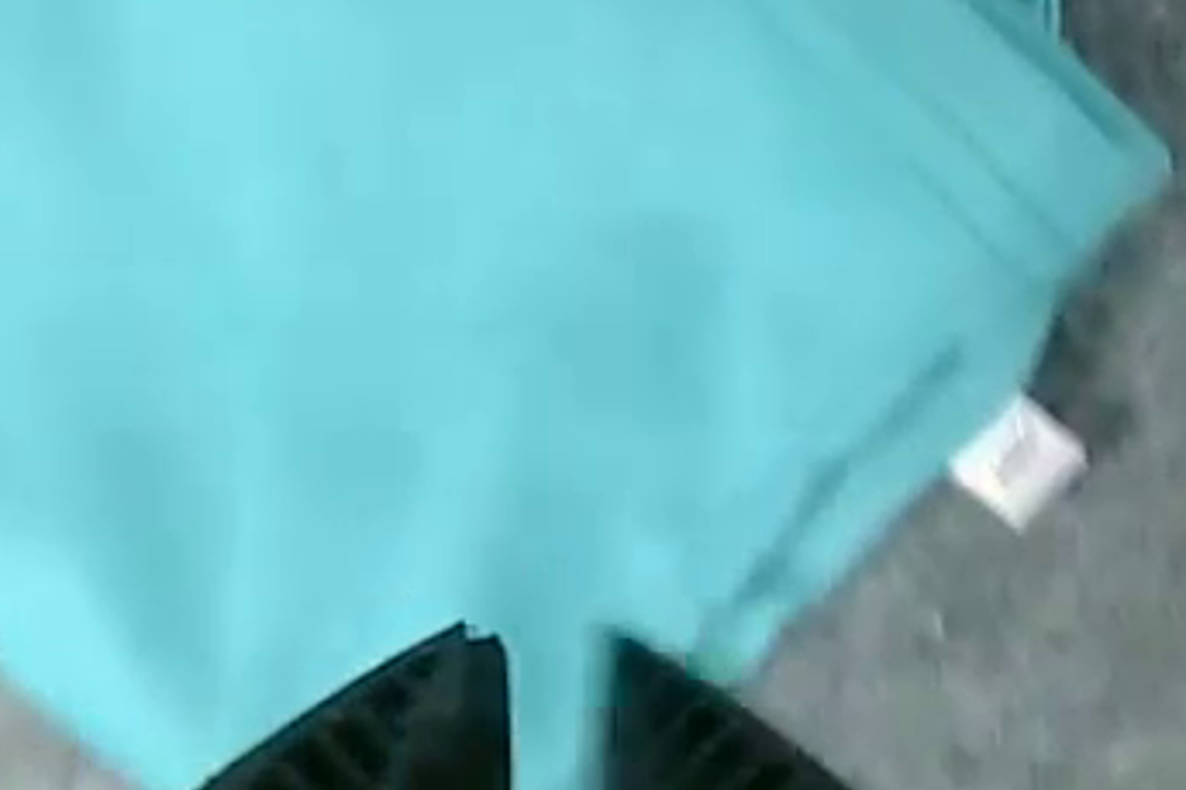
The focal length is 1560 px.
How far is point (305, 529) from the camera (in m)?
0.209
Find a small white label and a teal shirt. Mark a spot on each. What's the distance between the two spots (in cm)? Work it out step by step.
Small white label: pixel (1018, 463), depth ≈ 20.6 cm
Teal shirt: pixel (394, 246), depth ≈ 20.1 cm
Offset in the image plane ≈ 8.6 cm
Depth offset = 20.6 - 20.1 = 0.5 cm
Total distance = √(offset in the image plane² + depth offset²) = √(8.6² + 0.5²) = 8.6 cm
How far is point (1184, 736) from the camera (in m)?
0.222
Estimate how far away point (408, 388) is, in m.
0.204
